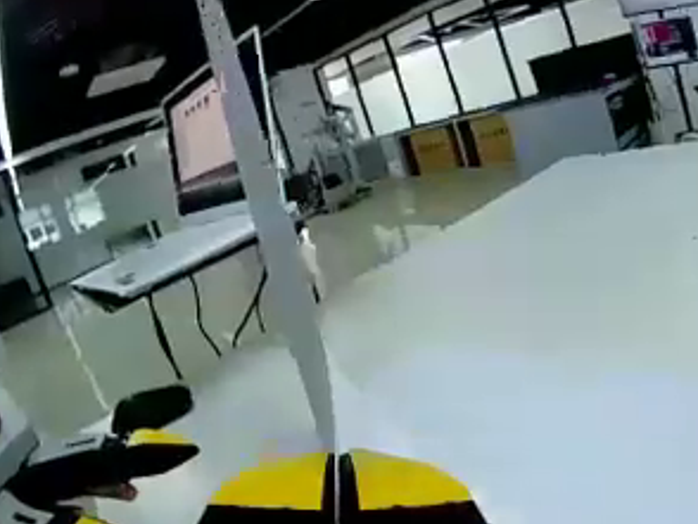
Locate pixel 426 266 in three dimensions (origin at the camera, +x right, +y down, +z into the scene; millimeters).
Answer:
(113, 7, 729)

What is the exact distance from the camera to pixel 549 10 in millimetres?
4852

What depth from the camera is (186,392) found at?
0.522 meters

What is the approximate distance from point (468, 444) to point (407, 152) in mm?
5904

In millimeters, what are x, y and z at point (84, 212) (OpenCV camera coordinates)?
(-3181, -573, 5417)

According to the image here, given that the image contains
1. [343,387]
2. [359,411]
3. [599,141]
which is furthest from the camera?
[599,141]

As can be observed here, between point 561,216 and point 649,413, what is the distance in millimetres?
523

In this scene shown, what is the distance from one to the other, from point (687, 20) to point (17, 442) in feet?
10.833

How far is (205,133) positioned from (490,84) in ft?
17.769

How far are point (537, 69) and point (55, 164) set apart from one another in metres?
5.779

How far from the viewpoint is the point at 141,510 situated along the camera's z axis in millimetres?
347

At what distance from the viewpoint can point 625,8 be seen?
232.9 centimetres

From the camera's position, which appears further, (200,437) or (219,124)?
(219,124)

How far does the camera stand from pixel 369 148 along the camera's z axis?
6.115 metres

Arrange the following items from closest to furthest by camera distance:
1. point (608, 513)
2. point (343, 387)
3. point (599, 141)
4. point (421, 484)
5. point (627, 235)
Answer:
point (421, 484) < point (608, 513) < point (343, 387) < point (627, 235) < point (599, 141)

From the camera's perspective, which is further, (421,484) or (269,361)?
(269,361)

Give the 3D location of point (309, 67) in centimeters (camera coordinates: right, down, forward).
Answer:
(-47.3, -237.8, 579.3)

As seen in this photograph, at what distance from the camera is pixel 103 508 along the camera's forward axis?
0.359m

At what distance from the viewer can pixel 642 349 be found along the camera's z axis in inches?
13.27

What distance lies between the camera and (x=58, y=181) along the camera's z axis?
17.148 ft

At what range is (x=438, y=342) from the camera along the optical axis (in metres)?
0.485

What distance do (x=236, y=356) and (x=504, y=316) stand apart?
341 mm

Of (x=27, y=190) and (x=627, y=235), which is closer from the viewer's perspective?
(x=627, y=235)
